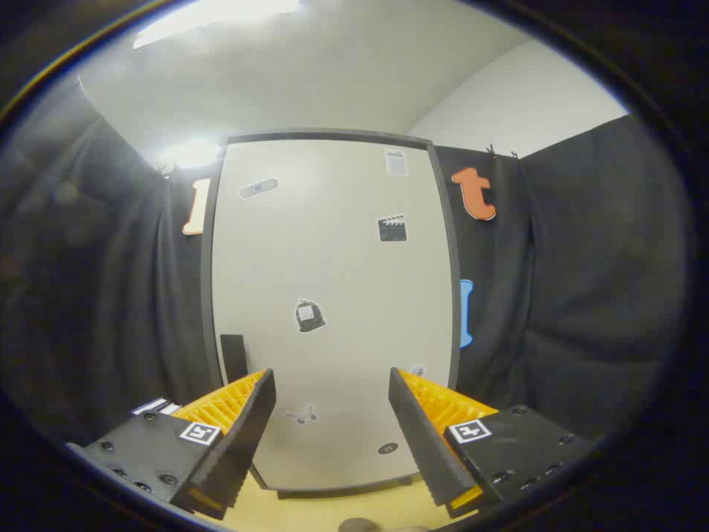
- the spot at [383, 243] z distance from camera: 32 cm
- depth to the spot at [515, 256]: 81 cm
- real distance the spot at [299, 380] to the spot at [194, 415]: 22 cm
- sensor-to-spot at [299, 380] distance: 27 cm
- estimated 3D distance, the spot at [515, 256] to the spot at [383, 243]: 77 cm
- depth to the spot at [250, 220]: 29 cm
- the spot at [438, 371] camera distance: 31 cm
